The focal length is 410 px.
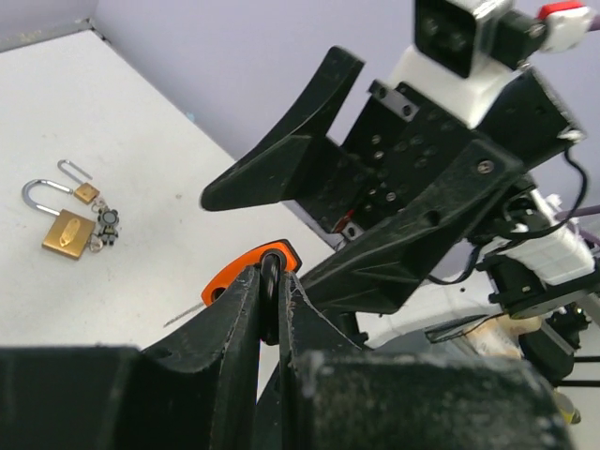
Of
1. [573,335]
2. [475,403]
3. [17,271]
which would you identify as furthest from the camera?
[573,335]

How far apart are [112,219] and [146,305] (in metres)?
0.143

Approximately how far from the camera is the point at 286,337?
0.084 m

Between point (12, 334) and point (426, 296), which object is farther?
point (426, 296)

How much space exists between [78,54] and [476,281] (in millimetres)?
815

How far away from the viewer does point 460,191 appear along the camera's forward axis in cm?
18.9

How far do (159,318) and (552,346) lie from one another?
1404 mm

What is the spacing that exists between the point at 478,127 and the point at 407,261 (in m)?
0.118

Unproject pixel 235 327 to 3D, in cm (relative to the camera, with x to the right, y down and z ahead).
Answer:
(-1.4, 2.3, 8.8)

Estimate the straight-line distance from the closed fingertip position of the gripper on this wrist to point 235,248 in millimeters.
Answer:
611

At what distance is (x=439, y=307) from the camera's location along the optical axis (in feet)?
1.845

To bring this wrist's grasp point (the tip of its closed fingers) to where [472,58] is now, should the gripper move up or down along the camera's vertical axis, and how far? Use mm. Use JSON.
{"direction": "up", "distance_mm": 98}

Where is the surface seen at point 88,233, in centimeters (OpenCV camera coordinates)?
(-31.2, 1.3, 58.4)

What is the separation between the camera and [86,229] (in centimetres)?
58.6

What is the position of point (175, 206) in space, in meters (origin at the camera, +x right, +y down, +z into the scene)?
(-0.223, -0.033, 0.720)

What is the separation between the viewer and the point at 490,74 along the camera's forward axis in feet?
0.675

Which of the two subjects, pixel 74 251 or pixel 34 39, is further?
pixel 34 39

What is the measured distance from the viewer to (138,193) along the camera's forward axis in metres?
0.688

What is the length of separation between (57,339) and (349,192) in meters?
0.458

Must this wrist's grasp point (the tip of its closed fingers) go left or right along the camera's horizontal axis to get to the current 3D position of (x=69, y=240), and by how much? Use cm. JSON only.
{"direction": "left", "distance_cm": 31.7}

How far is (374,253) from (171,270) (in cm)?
52.6

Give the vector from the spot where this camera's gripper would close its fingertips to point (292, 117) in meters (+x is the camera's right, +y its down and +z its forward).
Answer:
(0.006, -0.080, 0.084)

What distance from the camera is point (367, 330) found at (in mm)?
605

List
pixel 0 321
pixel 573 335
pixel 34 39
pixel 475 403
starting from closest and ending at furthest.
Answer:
pixel 475 403 → pixel 0 321 → pixel 34 39 → pixel 573 335

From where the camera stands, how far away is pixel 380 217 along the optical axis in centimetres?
24.4

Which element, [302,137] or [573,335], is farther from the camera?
[573,335]

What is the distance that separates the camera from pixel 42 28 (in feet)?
2.488
